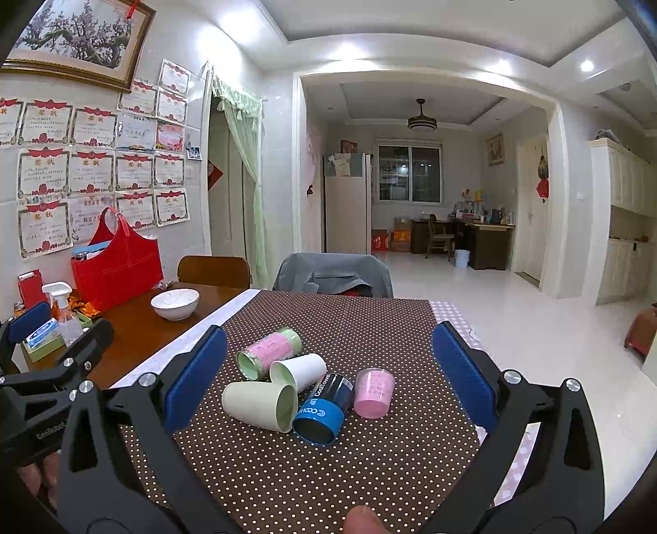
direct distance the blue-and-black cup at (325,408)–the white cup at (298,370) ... 10.1 cm
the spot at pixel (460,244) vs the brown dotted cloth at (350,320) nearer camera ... The brown dotted cloth at (350,320)
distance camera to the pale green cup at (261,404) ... 29.6 cm
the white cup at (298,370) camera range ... 38.8 cm
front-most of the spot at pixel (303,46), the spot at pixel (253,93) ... The spot at pixel (303,46)
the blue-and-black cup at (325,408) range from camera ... 29.9 cm
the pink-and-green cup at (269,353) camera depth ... 44.2 cm
